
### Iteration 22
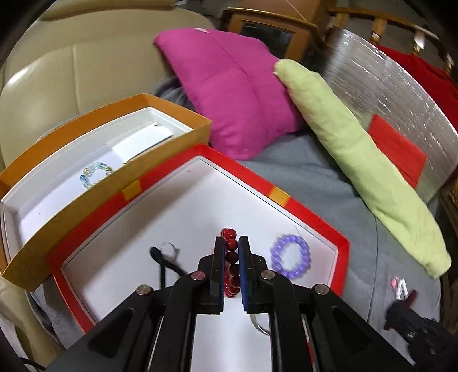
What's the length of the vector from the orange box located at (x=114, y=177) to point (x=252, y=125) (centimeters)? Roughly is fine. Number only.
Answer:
24

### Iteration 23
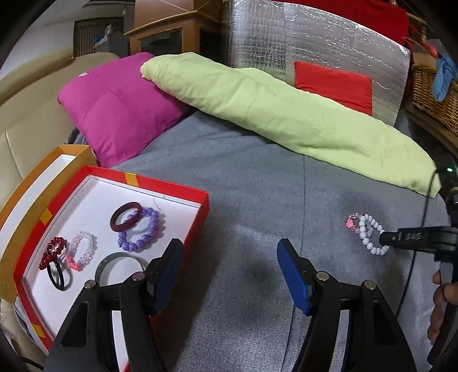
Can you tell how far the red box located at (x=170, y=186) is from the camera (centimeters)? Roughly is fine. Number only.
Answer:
21
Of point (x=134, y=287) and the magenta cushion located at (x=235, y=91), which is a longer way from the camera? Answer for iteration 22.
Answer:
magenta cushion located at (x=235, y=91)
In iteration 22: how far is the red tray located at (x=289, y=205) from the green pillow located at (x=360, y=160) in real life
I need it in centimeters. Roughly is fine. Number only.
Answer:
24
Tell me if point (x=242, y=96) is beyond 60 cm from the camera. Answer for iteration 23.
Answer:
no
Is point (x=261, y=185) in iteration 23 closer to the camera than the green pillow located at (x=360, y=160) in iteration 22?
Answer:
yes
